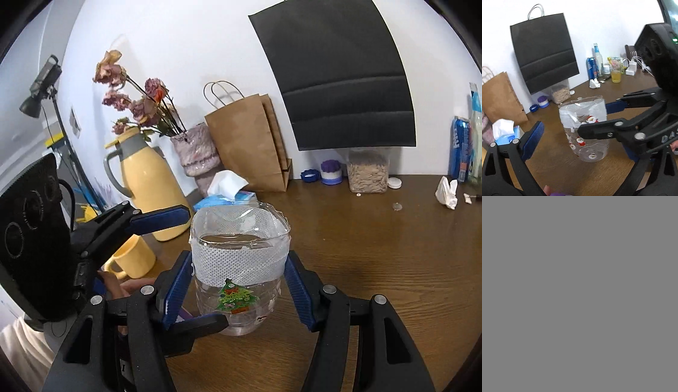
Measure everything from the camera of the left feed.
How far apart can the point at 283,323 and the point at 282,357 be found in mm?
49

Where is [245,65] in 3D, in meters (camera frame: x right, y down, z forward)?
(0.020, -0.371, 0.392)

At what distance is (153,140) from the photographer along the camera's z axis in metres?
0.77

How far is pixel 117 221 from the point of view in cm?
14.2

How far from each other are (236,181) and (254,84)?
0.27 meters

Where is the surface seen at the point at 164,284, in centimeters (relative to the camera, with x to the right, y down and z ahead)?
(-3.6, 3.9, 8.0)

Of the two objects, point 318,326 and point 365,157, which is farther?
point 365,157

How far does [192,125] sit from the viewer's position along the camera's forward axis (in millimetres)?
608

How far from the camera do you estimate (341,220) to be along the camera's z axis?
31.5 cm

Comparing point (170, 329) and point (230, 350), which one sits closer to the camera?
point (170, 329)

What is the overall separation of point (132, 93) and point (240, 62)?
0.57 meters

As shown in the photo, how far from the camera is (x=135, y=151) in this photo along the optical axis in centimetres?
39.5

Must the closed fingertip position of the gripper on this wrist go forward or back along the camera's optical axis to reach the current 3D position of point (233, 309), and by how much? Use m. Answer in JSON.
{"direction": "back", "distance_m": 0.030}

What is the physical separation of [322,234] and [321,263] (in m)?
0.07

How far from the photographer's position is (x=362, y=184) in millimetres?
341

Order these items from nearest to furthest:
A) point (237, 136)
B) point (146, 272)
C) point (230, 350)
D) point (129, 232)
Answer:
1. point (129, 232)
2. point (230, 350)
3. point (146, 272)
4. point (237, 136)

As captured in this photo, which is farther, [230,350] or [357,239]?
[357,239]

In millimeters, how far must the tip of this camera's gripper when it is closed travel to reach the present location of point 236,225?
22

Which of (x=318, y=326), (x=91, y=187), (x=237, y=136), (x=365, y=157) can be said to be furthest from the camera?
(x=91, y=187)

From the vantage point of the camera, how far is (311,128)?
0.32 meters

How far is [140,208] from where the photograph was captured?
43.3cm

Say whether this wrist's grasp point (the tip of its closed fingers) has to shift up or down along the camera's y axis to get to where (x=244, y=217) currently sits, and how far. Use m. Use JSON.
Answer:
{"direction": "up", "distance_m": 0.027}

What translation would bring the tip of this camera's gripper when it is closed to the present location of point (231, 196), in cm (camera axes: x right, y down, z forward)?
(-1.6, -5.3, 27.1)

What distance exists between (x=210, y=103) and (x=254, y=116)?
7.24 inches

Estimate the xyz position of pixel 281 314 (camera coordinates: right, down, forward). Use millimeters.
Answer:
(58, 148, 213)

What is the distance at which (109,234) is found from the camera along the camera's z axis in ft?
0.41

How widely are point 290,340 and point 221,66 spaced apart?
623 mm
